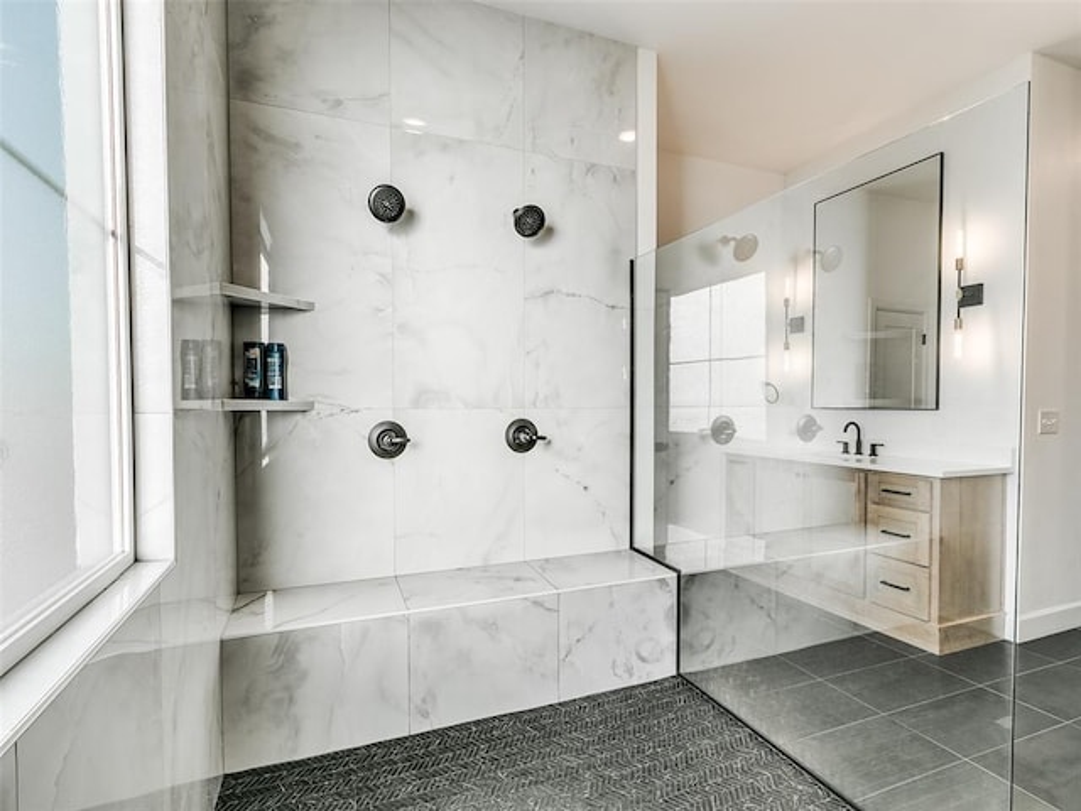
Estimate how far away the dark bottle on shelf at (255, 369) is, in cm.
189.0
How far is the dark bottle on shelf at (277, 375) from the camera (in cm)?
190.7
